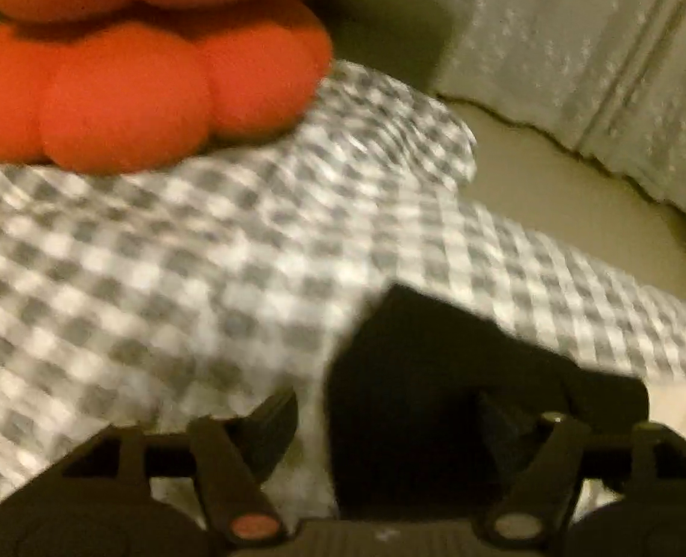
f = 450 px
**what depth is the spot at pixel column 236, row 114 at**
About 30.9 cm.

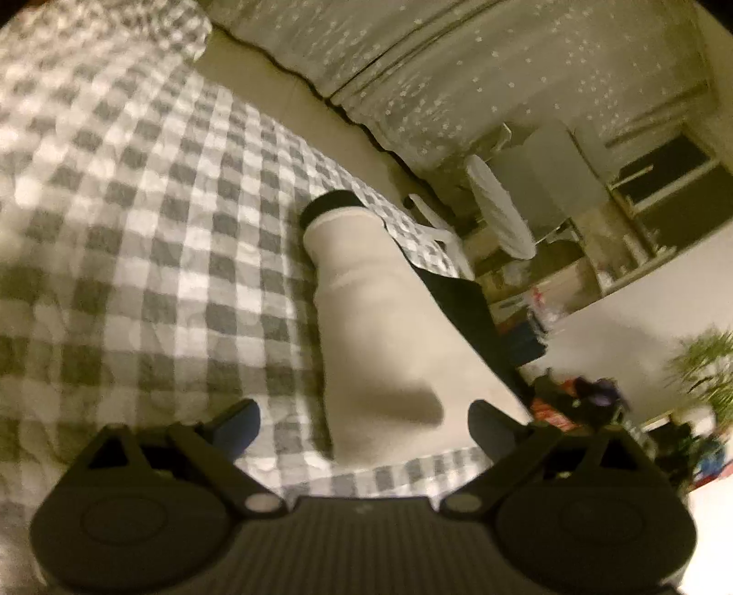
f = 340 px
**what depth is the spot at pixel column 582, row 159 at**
About 131.3 cm.

